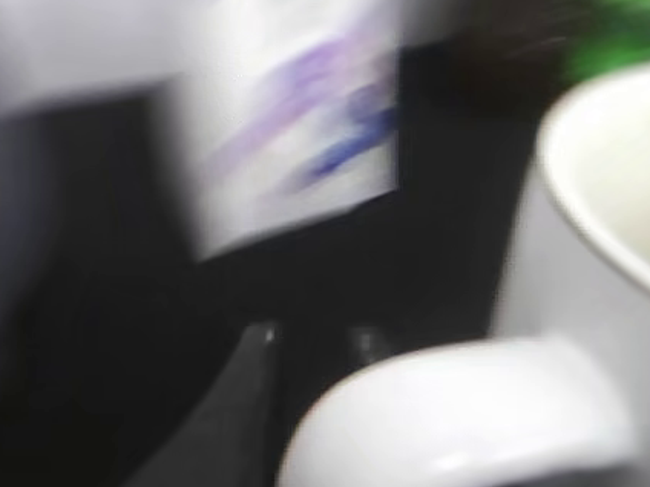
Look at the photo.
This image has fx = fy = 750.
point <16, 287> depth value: 20.3cm
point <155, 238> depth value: 23.5cm
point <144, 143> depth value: 28.6cm
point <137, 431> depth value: 17.5cm
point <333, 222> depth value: 23.9cm
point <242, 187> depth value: 21.8cm
